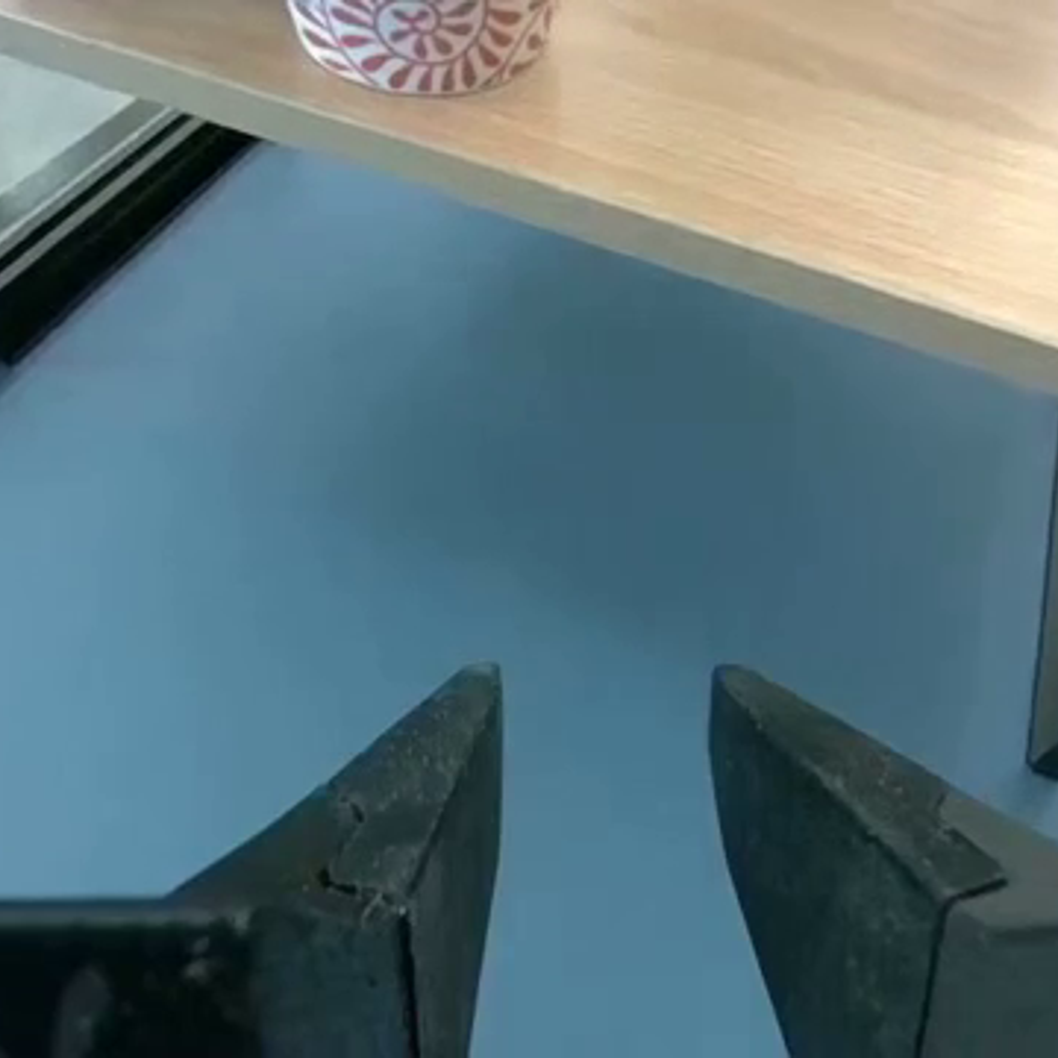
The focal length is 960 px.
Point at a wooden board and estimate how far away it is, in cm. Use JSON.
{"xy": [1033, 180], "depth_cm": 22.4}
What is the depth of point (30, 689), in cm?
28.8
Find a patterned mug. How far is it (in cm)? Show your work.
Position in the image: (407, 45)
Opposite edges: (307, 48), (542, 48)
Span in the image = 542 - 307 = 235 px
Real span ≈ 5.6 cm
Depth = focal length * real span / span in the image = 960 * 5.6 / 235 = 22.9 cm
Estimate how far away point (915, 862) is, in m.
0.06
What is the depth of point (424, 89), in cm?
22.4
